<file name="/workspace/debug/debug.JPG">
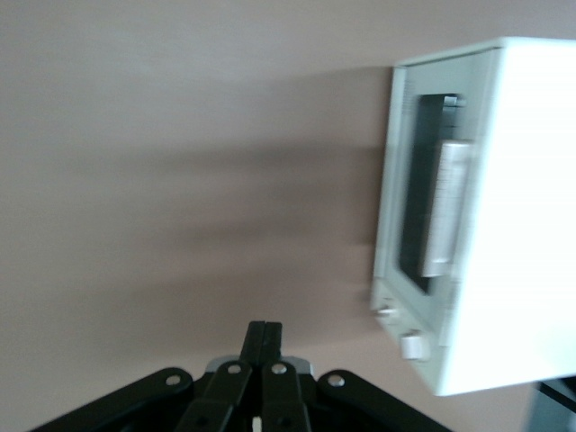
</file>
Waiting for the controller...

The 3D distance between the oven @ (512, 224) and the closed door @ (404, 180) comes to fourteen centimetres.
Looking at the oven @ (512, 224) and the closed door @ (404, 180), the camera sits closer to the oven.
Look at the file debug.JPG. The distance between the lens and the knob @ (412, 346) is forty-one centimetres.
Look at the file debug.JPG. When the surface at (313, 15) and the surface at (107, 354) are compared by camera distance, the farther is the surface at (107, 354).
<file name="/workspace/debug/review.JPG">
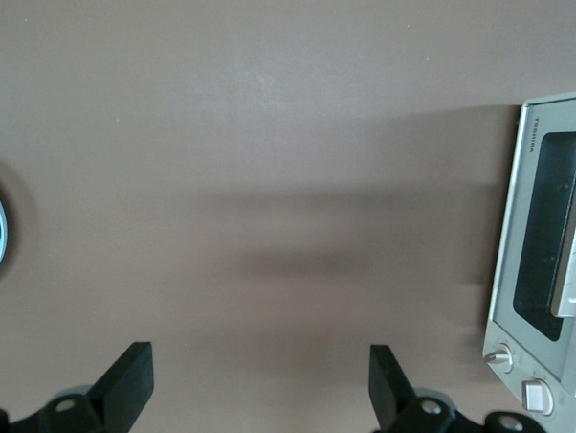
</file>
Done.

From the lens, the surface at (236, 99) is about forty-nine centimetres away.
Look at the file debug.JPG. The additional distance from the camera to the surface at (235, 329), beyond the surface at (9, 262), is ten centimetres.
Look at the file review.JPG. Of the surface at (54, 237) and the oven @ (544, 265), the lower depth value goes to the oven @ (544, 265).
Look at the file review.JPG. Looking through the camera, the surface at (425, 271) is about fifty-three centimetres away.
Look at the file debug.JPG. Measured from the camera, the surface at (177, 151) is forty-three centimetres away.
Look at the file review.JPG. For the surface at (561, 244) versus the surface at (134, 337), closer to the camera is the surface at (561, 244).
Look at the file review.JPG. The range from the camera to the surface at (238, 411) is fifty-eight centimetres.
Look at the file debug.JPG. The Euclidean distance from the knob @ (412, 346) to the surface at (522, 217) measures nineteen centimetres.
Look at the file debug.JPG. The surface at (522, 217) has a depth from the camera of thirty-two centimetres.
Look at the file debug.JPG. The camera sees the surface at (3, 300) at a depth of forty-four centimetres.
